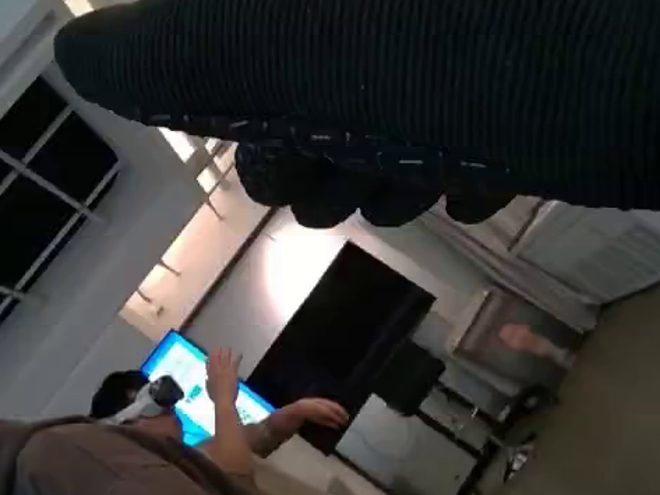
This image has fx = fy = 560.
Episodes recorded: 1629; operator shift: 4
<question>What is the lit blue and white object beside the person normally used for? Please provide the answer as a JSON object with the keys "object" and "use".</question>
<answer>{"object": "screen", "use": "displaying images and information"}</answer>
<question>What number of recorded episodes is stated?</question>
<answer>1629 episodes</answer>
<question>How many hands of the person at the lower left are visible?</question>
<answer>Two hands</answer>
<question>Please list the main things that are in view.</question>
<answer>In view are a person wearing a headset, a lit blue and white screen, a large black panel, a dark window and a black ribbed object with rounded tips.</answer>
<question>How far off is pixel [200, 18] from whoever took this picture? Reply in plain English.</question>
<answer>The distance between the lens and pixel [200, 18] is 8.0 cm.</answer>
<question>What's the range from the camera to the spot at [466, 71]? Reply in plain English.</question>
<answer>Seen from the camera, the spot at [466, 71] lies at a depth of 6.7 cm.</answer>
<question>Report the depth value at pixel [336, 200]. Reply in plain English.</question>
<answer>From where the picture was taken, pixel [336, 200] is about 12.1 cm away.</answer>
